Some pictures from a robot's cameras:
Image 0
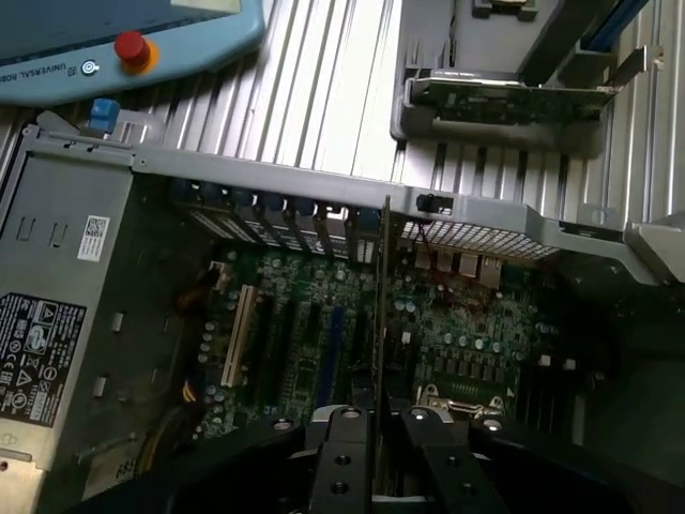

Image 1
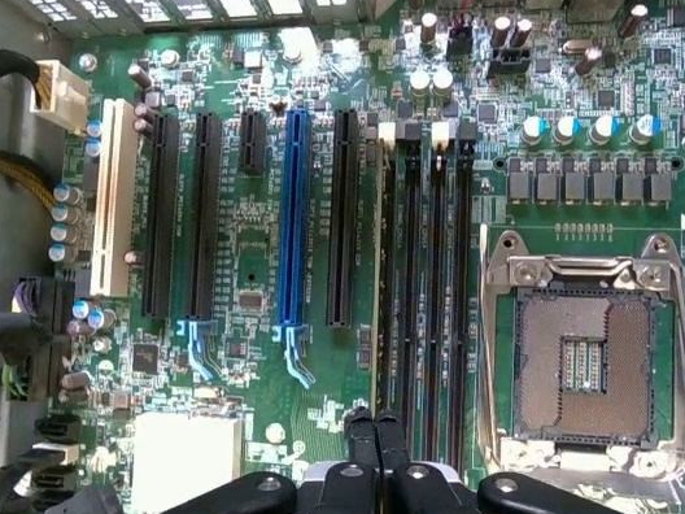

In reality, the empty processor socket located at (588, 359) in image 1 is 4.9 cm wide.
